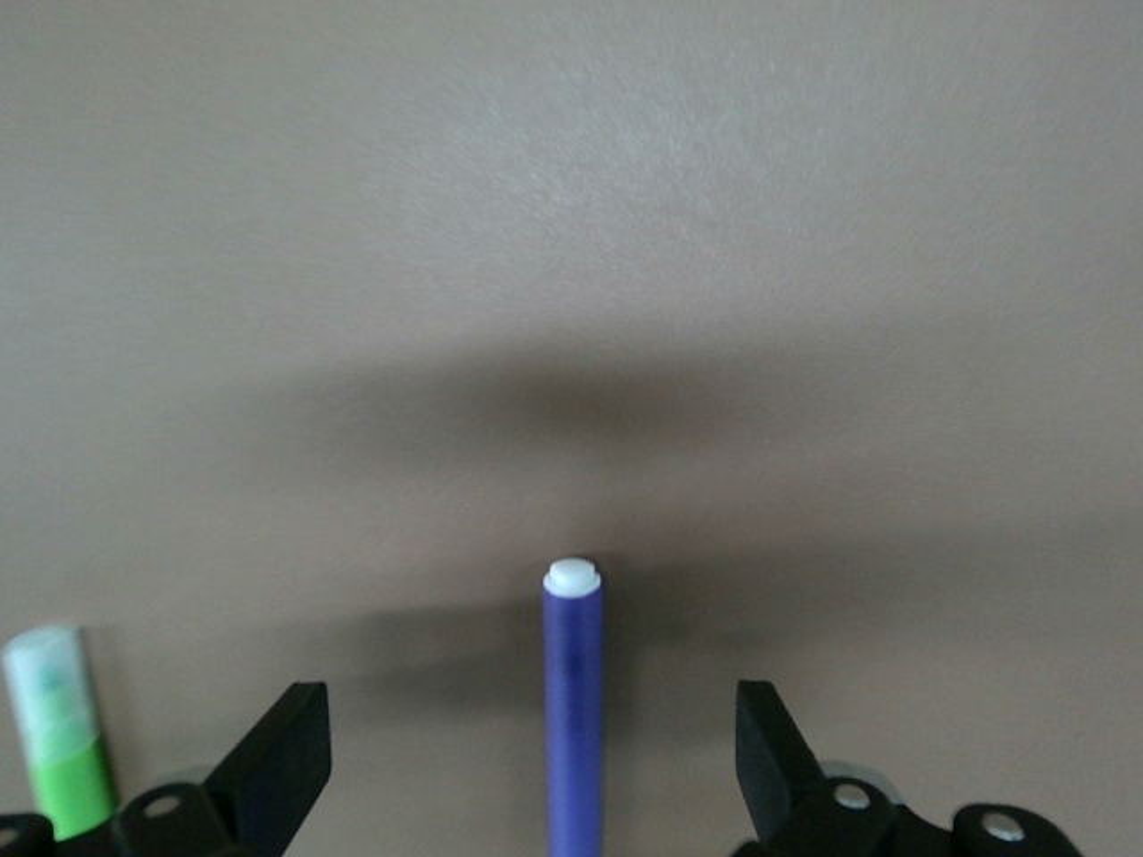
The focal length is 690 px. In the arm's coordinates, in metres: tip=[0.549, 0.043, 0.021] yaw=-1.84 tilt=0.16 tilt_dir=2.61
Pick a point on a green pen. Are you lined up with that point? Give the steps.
Green pen: at (58, 722)
Spot straight below the gripper: (542, 644)
Gap right in the image ≈ -0.141 m
Gap up in the image ≈ -0.024 m
Image right, in the arm's axes = (cos(yaw), sin(yaw)) = (cos(-1.84), sin(-1.84)) = (-0.266, -0.964)
Image up, in the arm's axes = (-sin(yaw), cos(yaw)) = (0.964, -0.266)
Move = gap right × image right + gap up × image up = -0.141 × (-0.266, -0.964) + (-0.024) × (0.964, -0.266) = (0.014, 0.142) m
Target = tip + move = (0.549, 0.043) + (0.014, 0.142) = (0.563, 0.185) m
Length of the move = √(0.014² + 0.142²) = 0.143 m
Lined up (within 0.02 m)? 0.143 ≥ 0.02, so no
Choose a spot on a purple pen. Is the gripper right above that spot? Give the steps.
Purple pen: at (574, 588)
Spot straight below the gripper: (542, 644)
Gap right in the image ≈ 0.009 m
Gap up in the image ≈ 0.018 m
Image right, in the arm's axes = (cos(yaw), sin(yaw)) = (cos(-1.84), sin(-1.84)) = (-0.266, -0.964)
Image up, in the arm's axes = (-sin(yaw), cos(yaw)) = (0.964, -0.266)
Move = gap right × image right + gap up × image up = 0.009 × (-0.266, -0.964) + 0.018 × (0.964, -0.266) = (0.015, -0.013) m
Target = tip + move = (0.549, 0.043) + (0.015, -0.013) = (0.564, 0.030) m
Length of the move = √(0.015² + (-0.013)²) = 0.01985 m
Lined up (within 0.02 m)? 0.01985 < 0.02, so yes
